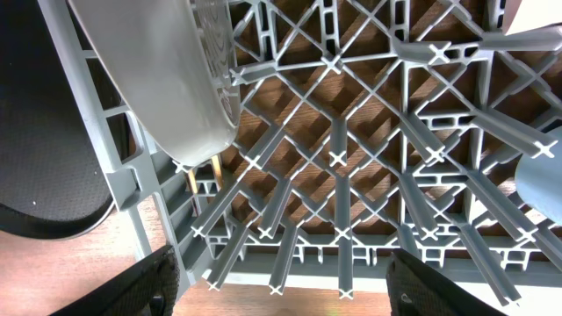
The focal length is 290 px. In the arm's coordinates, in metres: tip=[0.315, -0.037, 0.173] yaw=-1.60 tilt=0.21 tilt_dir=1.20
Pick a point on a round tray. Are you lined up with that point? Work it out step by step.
Round tray: at (44, 175)
Going straight down, the gripper lands at: (318, 128)
Offset right in the picture ≈ -0.341 m
Offset up in the picture ≈ -0.083 m
Picture right, in the arm's axes = (cos(yaw), sin(yaw)) = (cos(-1.60), sin(-1.60)) = (-0.029, -1.000)
Picture up, in the arm's axes = (-sin(yaw), cos(yaw)) = (1.000, -0.029)
Move = offset right × picture right + offset up × picture up = -0.341 × (-0.029, -1.000) + (-0.083) × (1.000, -0.029) = (-0.073, 0.343) m
Goal = tip + move = (0.315, -0.037) + (-0.073, 0.343) = (0.242, 0.306) m
Distance to move = √((-0.073)² + 0.343²) = 0.351 m
Lined up (within 0.02 m)? 0.351 ≥ 0.02, so no
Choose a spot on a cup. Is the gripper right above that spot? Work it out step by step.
Cup: at (544, 175)
Going straight down, the gripper lands at: (318, 128)
Offset right in the picture ≈ 0.155 m
Offset up in the picture ≈ -0.010 m
Picture right, in the arm's axes = (cos(yaw), sin(yaw)) = (cos(-1.60), sin(-1.60)) = (-0.029, -1.000)
Picture up, in the arm's axes = (-sin(yaw), cos(yaw)) = (1.000, -0.029)
Move = offset right × picture right + offset up × picture up = 0.155 × (-0.029, -1.000) + (-0.010) × (1.000, -0.029) = (-0.014, -0.155) m
Goal = tip + move = (0.315, -0.037) + (-0.014, -0.155) = (0.301, -0.192) m
Distance to move = √((-0.014)² + (-0.155)²) = 0.156 m
Lined up (within 0.02 m)? 0.156 ≥ 0.02, so no
